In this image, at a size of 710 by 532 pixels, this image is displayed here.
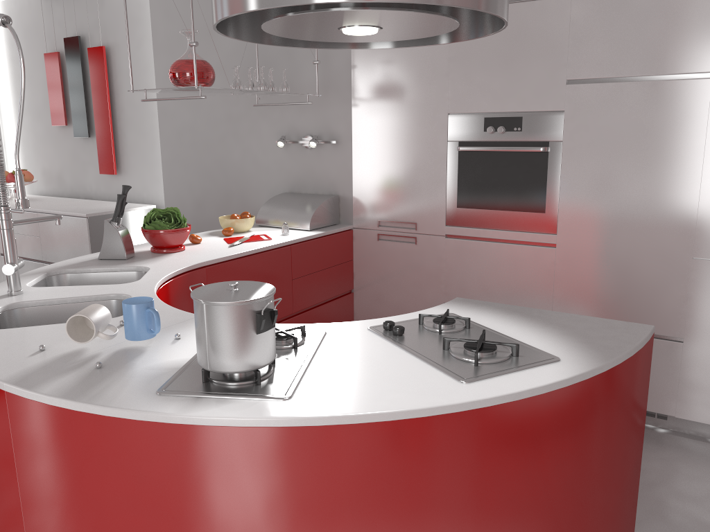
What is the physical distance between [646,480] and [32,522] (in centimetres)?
228

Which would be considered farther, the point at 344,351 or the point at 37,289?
the point at 37,289

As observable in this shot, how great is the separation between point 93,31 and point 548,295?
4.10m

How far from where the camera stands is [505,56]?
302cm

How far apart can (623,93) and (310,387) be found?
7.19 ft

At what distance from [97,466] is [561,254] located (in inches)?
94.4

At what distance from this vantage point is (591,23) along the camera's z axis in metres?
2.79

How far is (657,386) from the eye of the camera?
2.93 m

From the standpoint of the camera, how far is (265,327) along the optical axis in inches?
52.8

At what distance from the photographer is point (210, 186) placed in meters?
4.26

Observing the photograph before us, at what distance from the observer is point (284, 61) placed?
3.73 meters

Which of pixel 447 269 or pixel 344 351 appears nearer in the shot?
pixel 344 351

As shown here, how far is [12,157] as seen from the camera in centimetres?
588

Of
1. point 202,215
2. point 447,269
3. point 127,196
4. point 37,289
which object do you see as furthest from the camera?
point 127,196

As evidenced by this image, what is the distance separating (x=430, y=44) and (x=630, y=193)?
1632 mm

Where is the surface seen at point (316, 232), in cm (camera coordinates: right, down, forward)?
(-21, -19, 343)

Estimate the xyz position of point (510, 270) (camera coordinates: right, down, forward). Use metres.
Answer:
(0.81, 0.02, 3.21)

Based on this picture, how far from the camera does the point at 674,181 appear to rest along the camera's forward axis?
273cm

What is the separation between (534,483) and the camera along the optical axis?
1.40 metres

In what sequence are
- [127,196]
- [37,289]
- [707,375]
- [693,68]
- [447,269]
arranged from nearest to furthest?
[37,289], [693,68], [707,375], [447,269], [127,196]

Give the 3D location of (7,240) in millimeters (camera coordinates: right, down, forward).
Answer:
(-1195, -89, 2114)

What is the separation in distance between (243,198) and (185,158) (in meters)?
0.58

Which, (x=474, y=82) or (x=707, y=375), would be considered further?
(x=474, y=82)
